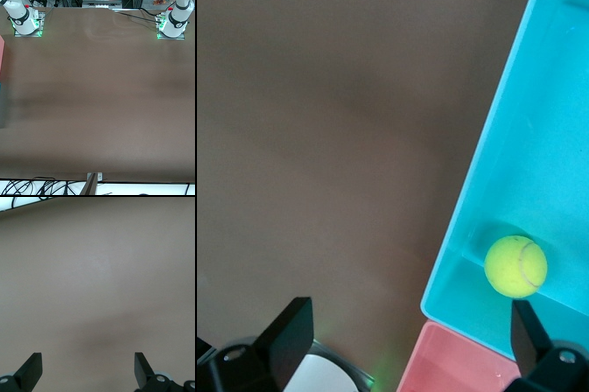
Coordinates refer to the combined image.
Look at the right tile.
[request] Left or right of the gripper: the ball at (516, 265)? Tell me briefly.
[reply] Going by the photo, right.
[request] If I'm looking through this camera, how far away is the ball at (516, 265)? Tell me briefly.
[reply] Around 342 millimeters.
[request] How far are the gripper fingertips from the pink bin at (453, 361)? Tell me briefly.
[reply] That's about 409 millimeters.
